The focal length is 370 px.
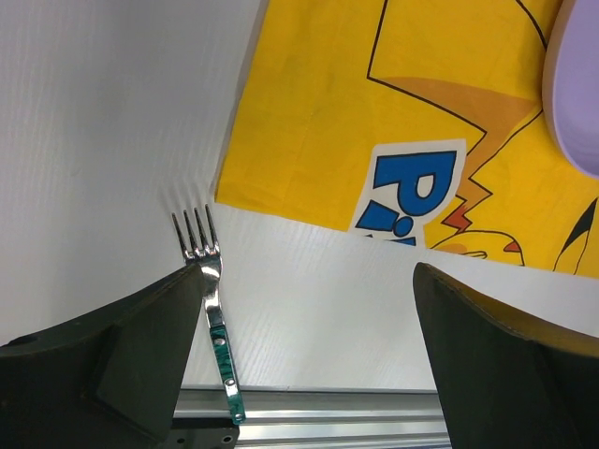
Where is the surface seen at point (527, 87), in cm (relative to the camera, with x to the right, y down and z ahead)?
(15.7, -9.7, 25.4)

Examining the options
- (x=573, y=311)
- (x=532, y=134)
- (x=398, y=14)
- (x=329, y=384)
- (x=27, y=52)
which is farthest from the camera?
(x=573, y=311)

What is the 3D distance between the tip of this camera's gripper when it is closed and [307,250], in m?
0.12

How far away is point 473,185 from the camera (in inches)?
11.09

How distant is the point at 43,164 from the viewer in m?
0.19

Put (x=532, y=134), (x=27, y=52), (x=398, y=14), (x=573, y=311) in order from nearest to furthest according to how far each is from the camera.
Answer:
(x=27, y=52)
(x=398, y=14)
(x=532, y=134)
(x=573, y=311)

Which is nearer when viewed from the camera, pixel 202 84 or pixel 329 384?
pixel 202 84

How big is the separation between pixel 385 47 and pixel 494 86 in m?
0.09

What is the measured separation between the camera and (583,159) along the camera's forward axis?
0.28 m

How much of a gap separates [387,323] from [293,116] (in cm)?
20.5

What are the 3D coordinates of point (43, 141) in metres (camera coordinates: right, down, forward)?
(-0.137, -0.044, 0.190)

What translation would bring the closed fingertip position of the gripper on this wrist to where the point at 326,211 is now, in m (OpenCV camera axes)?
(0.014, -0.028, 0.106)

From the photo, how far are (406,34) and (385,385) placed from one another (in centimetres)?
31.8

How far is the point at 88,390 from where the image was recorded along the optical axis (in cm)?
7.3

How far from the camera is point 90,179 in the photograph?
0.20 meters

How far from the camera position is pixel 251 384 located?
1.037ft

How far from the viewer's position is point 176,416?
12.03 inches

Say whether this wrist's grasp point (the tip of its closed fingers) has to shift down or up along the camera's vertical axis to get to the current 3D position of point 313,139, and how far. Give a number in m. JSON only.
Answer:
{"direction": "up", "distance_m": 0.072}

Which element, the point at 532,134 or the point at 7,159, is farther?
the point at 532,134

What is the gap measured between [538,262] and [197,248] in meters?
0.31

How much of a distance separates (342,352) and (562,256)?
0.770 ft

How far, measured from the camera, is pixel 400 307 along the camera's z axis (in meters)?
0.32

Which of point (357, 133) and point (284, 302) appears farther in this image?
point (284, 302)

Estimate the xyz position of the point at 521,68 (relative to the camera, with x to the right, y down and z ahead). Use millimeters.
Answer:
(148, -106, 246)

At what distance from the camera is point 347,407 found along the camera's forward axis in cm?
36.8

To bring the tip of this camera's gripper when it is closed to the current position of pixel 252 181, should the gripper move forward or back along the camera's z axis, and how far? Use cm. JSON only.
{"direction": "forward", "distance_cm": 8.1}

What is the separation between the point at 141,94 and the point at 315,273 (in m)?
0.17
